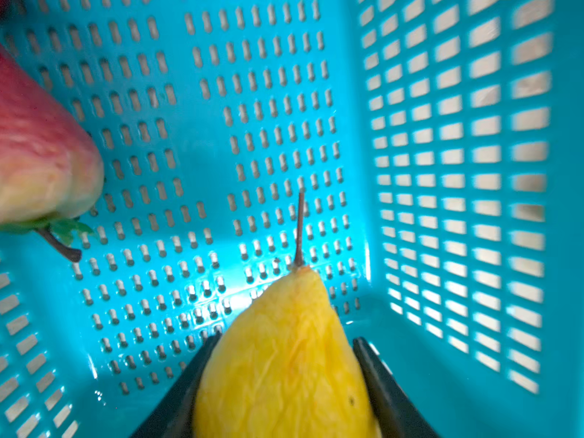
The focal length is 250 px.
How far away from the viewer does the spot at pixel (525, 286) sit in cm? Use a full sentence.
The z-distance from the camera to the spot at pixel (525, 286) is 10.2 cm.

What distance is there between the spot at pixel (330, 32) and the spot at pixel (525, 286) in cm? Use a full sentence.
The spot at pixel (330, 32) and the spot at pixel (525, 286) are 15.3 cm apart.

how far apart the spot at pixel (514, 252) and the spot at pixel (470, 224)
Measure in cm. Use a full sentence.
The segment joining the spot at pixel (514, 252) and the spot at pixel (470, 224) has a length of 1.8 cm.

